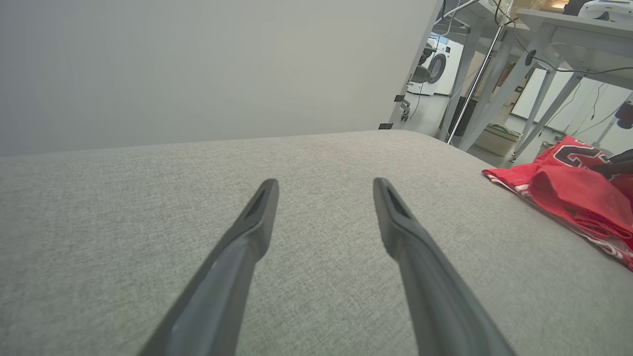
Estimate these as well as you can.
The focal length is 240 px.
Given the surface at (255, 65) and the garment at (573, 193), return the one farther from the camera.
The surface at (255, 65), it's more distant.
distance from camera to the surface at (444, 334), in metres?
0.051 m from the camera.
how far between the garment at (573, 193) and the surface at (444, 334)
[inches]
Estimated: 14.9 in.
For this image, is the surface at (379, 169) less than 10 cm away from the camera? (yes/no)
No
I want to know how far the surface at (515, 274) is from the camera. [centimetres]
About 18.4 cm.
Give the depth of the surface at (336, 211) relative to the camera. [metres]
0.196 m or so.
